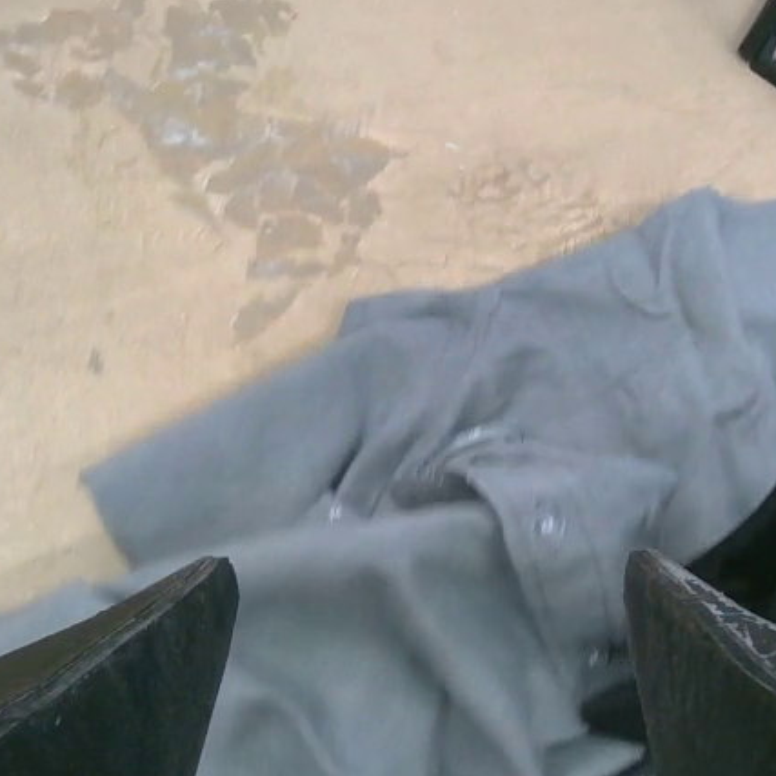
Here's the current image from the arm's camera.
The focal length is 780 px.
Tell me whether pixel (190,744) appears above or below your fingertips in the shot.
below
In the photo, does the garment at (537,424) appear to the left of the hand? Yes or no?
no
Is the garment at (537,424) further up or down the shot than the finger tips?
up
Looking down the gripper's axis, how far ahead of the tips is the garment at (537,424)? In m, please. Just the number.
0.137
